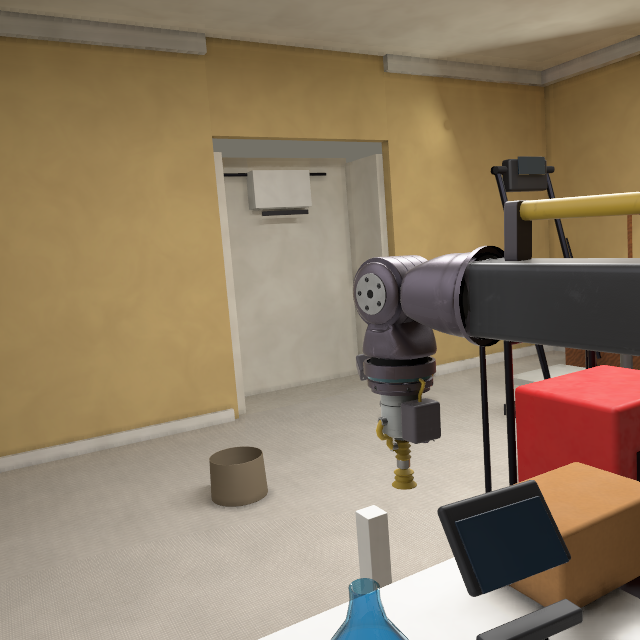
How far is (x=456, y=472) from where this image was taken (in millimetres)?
3203

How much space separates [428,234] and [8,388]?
142.43 inches

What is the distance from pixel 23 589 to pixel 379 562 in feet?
5.98

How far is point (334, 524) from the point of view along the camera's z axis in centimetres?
271.1

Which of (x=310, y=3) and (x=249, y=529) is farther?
(x=310, y=3)

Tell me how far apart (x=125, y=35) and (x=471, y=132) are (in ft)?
10.45

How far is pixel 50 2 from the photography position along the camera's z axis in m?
3.54

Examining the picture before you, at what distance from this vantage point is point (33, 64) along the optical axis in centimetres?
374.9

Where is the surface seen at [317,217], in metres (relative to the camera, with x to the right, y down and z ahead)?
(-0.023, -0.962, 5.527)

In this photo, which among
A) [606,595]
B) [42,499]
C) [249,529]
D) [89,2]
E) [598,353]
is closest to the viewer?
[606,595]

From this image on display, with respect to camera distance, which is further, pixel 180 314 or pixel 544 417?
pixel 180 314

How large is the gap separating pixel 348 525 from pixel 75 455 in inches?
87.03

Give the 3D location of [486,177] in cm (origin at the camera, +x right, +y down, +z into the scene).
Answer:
(161.2, -137.9, 570.2)

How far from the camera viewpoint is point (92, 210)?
156.64 inches

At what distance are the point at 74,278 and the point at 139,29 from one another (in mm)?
1743

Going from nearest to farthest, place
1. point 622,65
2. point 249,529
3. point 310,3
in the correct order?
point 249,529
point 310,3
point 622,65

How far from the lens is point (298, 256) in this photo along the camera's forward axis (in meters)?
5.46

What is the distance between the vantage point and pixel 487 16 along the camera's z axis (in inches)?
169.71

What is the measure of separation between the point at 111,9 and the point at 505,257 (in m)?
4.03

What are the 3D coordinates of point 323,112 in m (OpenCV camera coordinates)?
(0.028, -1.686, 4.787)

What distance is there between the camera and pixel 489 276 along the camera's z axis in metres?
0.45

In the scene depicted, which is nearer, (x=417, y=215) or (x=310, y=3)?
(x=310, y=3)

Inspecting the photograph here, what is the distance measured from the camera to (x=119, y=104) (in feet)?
13.18
